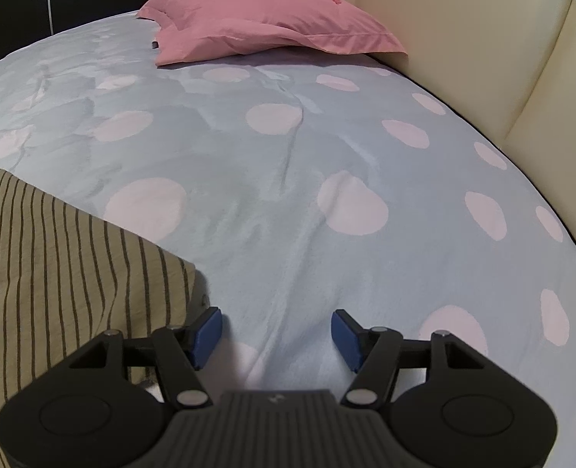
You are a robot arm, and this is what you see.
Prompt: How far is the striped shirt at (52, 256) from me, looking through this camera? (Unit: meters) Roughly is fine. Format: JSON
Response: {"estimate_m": 0.14}

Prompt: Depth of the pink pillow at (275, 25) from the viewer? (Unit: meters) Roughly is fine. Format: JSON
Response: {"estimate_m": 0.36}

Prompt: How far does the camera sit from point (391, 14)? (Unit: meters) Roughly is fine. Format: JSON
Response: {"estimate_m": 0.44}

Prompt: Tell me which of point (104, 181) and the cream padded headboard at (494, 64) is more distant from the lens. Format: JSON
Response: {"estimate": "cream padded headboard at (494, 64)"}

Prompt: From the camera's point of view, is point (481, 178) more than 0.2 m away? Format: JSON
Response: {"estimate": true}

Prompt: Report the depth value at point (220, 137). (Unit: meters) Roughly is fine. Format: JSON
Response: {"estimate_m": 0.26}

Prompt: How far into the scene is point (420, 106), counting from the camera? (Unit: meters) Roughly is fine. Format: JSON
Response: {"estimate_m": 0.40}

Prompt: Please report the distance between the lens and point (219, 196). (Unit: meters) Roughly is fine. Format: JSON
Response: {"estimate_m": 0.21}

